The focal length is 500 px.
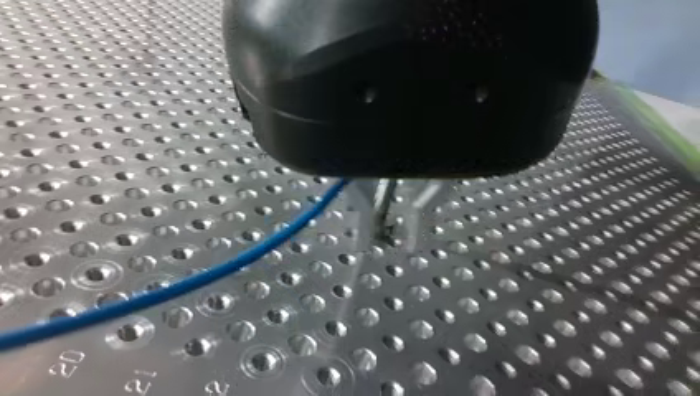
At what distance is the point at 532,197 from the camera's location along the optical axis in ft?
0.972

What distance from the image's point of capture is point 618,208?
314mm

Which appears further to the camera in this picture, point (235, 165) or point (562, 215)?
point (562, 215)

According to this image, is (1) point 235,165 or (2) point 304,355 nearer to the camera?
(2) point 304,355

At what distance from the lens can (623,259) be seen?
0.850 feet

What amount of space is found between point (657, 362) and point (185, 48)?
0.348 m

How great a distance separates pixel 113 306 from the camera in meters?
0.154

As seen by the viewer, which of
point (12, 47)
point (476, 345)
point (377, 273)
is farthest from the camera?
point (12, 47)

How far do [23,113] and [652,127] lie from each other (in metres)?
0.536

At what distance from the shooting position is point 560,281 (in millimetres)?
227

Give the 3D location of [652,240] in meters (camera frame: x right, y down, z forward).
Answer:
(0.172, 0.015, 0.291)

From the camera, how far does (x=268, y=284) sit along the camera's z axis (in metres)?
0.179

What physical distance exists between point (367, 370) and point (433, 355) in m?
0.026

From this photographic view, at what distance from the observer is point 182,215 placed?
0.201 meters

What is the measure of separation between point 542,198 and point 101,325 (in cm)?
24.3

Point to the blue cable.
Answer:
(205, 276)

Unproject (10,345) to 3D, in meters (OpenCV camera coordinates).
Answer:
(-0.092, 0.035, 0.134)

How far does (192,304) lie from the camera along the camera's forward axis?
0.163 metres
